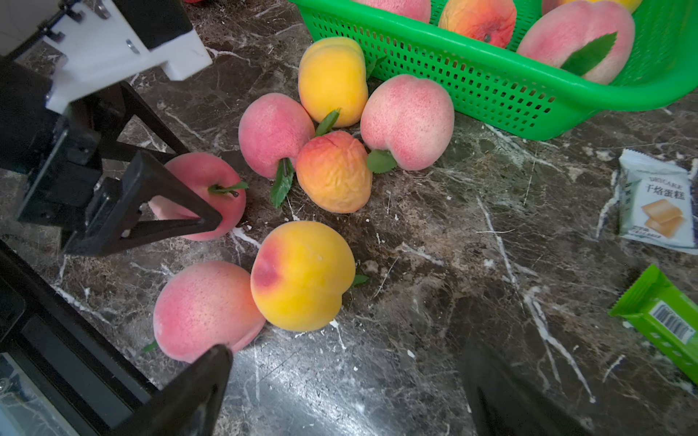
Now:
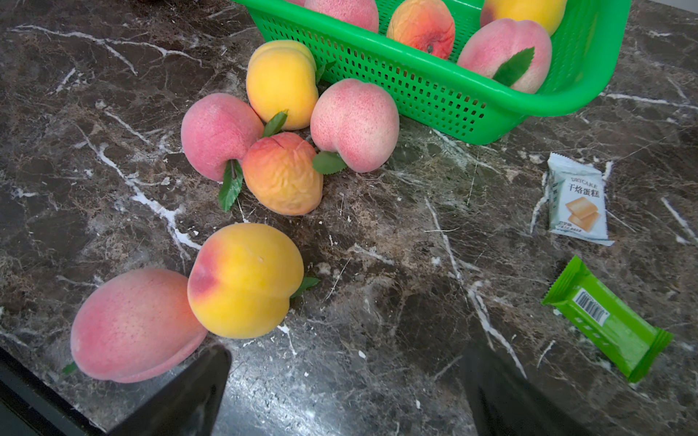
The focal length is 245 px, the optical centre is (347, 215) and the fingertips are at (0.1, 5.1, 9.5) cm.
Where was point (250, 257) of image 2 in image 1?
[310, 256]
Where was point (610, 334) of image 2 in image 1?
[694, 353]
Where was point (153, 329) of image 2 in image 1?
[221, 318]
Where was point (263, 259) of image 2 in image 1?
[322, 258]
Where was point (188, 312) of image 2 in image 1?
[250, 303]
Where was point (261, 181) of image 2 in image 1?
[315, 180]
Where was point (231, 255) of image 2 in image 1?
[292, 253]
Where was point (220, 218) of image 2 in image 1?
[270, 214]
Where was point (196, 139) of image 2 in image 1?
[254, 139]
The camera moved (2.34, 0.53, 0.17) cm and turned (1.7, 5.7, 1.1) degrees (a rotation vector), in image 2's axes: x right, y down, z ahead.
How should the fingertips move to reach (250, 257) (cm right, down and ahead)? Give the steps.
Same point in image 1: (310, 256)
Lens distortion: small
Without the rotation = (310, 256) rotated by (-1.7, -5.7, -1.1) degrees = (285, 265)
Disparity in x = 285 - 250 = 35 px
Pixels from centre = 285 - 347 = -62 px
Depth = (focal length × move right - pixels from centre × move ahead) / disparity = (245 × 2.34 - (-62) × 0.17) / 35 = (573.3 - (-10.54)) / 35 = 583.84 / 35 = 16.7 cm
Right of the camera ≈ -6.6 cm
Down from the camera ≈ 2.7 cm
From the fingertips = (right, down, depth) - fingertips = (-6.6, 2.7, 16.7) - (0.1, 5.1, 9.5) = (-6.7, -2.4, 7.2) cm
Between the fingers? no
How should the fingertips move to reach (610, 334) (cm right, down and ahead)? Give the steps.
Same point in image 1: (694, 353)
Lens distortion: small
Without the rotation = (694, 353) rotated by (-1.7, -5.7, -1.1) degrees = (636, 339)
Disparity in x = 636 - 610 = 26 px
Pixels from centre = 636 - 347 = 289 px
Depth = (focal length × move right - pixels from centre × move ahead) / disparity = (245 × 2.34 - 289 × 0.17) / 26 = (573.3 - 49.13) / 26 = 524.17 / 26 = 20.2 cm
Right of the camera ≈ 21.7 cm
Down from the camera ≈ 9.1 cm
From the fingertips = (right, down, depth) - fingertips = (21.7, 9.1, 20.2) - (0.1, 5.1, 9.5) = (21.6, 4.0, 10.7) cm
Between the fingers? no
